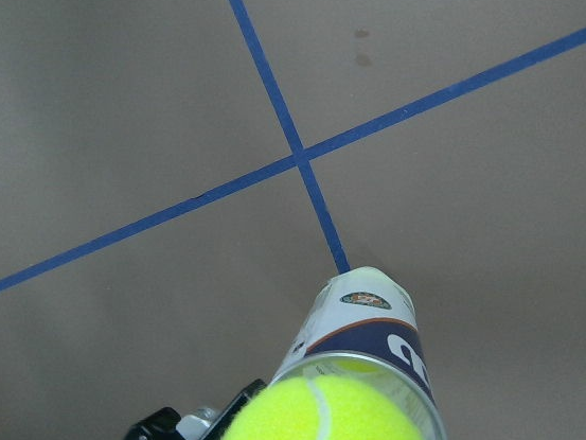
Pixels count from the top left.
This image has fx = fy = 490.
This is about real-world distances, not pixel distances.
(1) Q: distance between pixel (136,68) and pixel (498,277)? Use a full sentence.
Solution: Measured in 3D, the distance from pixel (136,68) to pixel (498,277) is 342mm.
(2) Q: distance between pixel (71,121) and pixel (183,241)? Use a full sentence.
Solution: Measured in 3D, the distance from pixel (71,121) to pixel (183,241) is 150mm.
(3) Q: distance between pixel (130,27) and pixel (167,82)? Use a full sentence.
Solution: Measured in 3D, the distance from pixel (130,27) to pixel (167,82) is 58mm.
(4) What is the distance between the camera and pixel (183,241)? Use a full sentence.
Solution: In camera coordinates, pixel (183,241) has a depth of 423mm.
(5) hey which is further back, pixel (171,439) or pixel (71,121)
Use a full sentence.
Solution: When pixel (171,439) and pixel (71,121) are compared by camera distance, the farther is pixel (71,121).
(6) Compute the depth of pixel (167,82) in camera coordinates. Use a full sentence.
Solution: The range from the camera to pixel (167,82) is 415mm.
